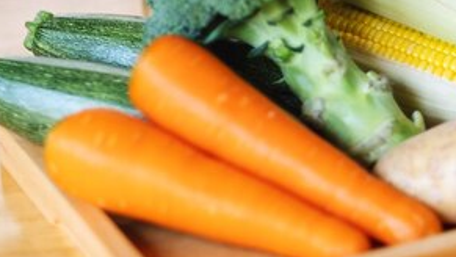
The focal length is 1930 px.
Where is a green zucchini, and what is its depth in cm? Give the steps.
Pixel: (132, 43)
Edges: (25, 24), (295, 96)
Size in the image = √((295 − 25)² + (96 − 24)²) = 279 px
True size ≈ 15.9 cm
Depth = focal length × true size / size in the image = 1930 × 15.9 / 279 = 110.0 cm
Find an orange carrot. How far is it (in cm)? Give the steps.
Pixel: (187, 190)
Edges: (46, 140), (365, 249)
Size in the image = √((365 − 46)² + (249 − 140)²) = 337 px
True size ≈ 17.3 cm
Depth = focal length × true size / size in the image = 1930 × 17.3 / 337 = 99.1 cm
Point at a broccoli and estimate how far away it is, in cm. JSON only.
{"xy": [273, 2], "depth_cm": 102.5}
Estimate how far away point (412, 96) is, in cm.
108.2
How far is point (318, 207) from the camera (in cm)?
99.1
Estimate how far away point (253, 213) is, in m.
0.976
